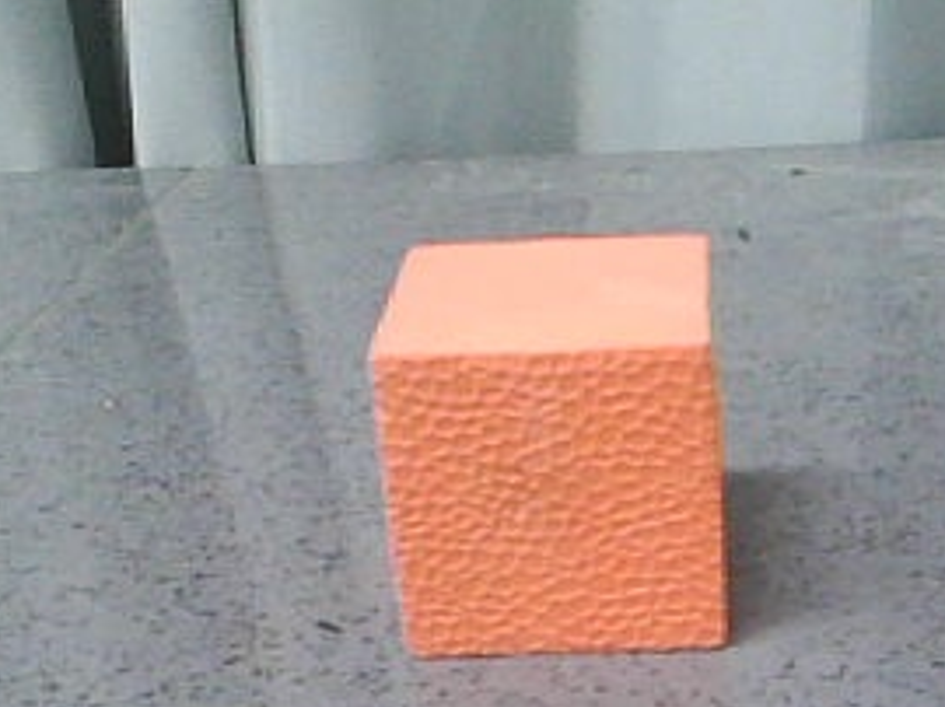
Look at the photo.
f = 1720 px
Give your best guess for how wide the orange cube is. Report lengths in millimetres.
58 mm
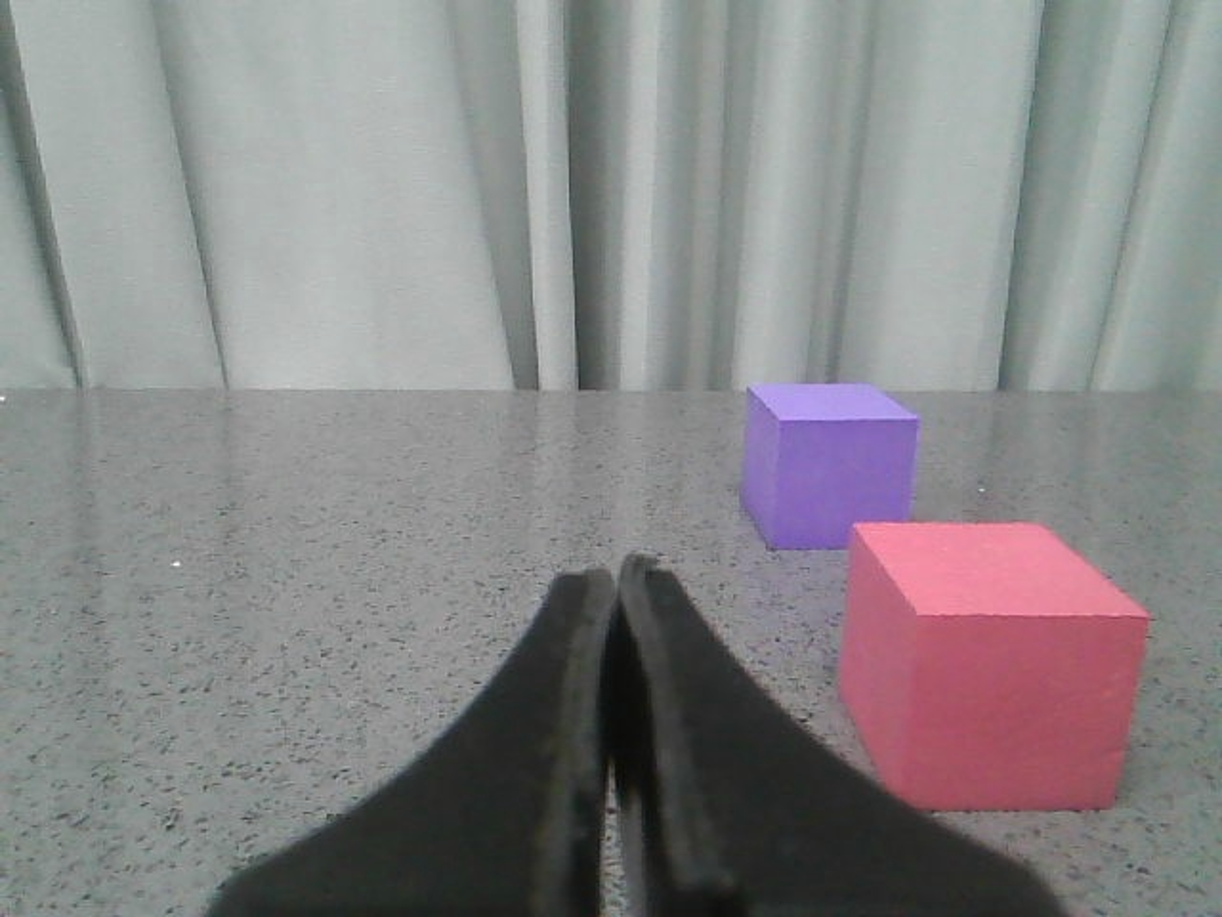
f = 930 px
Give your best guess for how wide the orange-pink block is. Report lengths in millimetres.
84 mm
